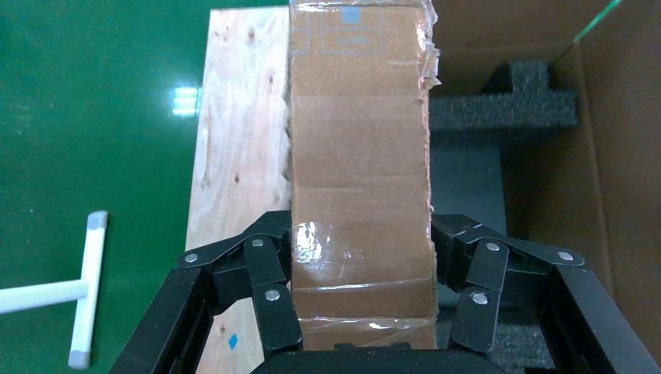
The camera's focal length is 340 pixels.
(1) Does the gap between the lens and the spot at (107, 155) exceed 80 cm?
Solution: No
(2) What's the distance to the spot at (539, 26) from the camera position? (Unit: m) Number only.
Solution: 0.368
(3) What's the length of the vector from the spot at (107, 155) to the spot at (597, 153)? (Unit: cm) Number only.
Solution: 61.7
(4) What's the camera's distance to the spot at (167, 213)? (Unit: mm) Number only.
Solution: 476
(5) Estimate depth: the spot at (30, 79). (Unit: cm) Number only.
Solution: 51.1
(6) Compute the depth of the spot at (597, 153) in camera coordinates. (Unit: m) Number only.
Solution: 0.347
